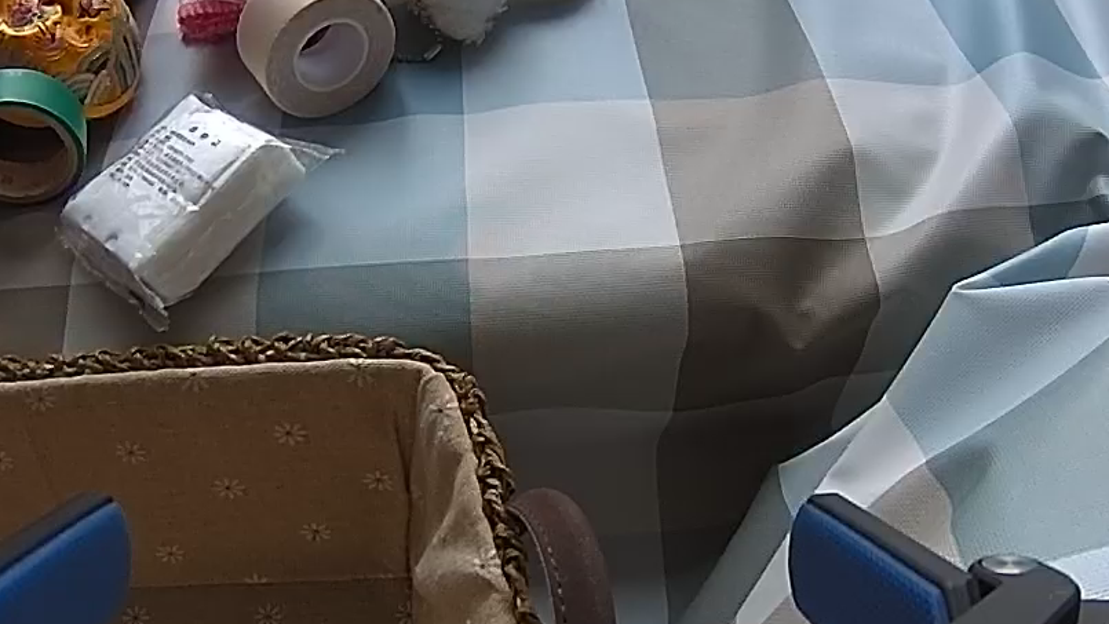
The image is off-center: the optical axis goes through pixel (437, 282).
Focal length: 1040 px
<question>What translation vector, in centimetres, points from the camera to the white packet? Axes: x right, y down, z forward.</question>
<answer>-8.6, -1.0, 28.7</answer>
